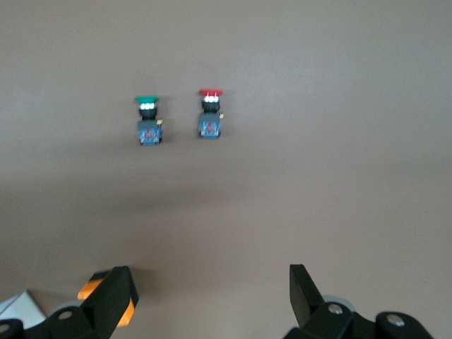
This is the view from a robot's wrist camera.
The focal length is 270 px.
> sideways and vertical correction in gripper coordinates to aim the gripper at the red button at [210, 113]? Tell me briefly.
The gripper should go 0.014m to the left and 0.120m up.
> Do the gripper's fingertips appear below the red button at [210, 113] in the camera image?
Yes.
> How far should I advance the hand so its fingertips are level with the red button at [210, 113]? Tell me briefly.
Close to 0.301m.
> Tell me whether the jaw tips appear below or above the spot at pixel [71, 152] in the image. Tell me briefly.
The jaw tips appear below the spot at pixel [71, 152] in the image.
